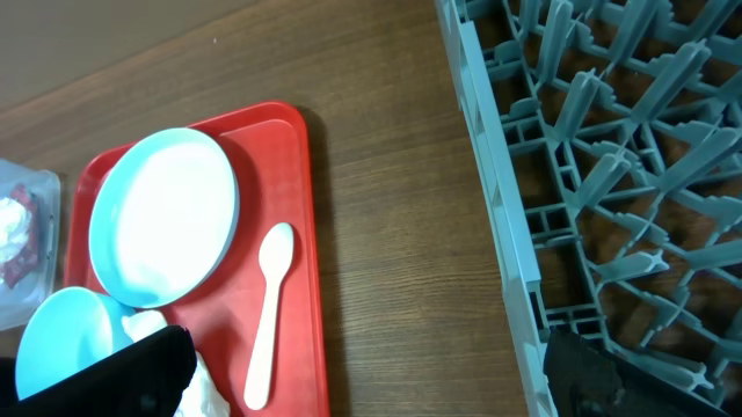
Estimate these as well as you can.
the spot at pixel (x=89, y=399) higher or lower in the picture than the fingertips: Lower.
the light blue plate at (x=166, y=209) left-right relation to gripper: Left.
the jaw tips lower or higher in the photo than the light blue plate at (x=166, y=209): Lower.
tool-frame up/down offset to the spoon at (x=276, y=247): Down by 10 cm.
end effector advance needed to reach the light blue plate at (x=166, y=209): 29 cm.
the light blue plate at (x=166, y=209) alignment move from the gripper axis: Left by 21 cm / down by 9 cm.
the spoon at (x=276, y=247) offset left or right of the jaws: Left by 8 cm.
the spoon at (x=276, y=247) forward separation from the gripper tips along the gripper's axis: 22 cm.
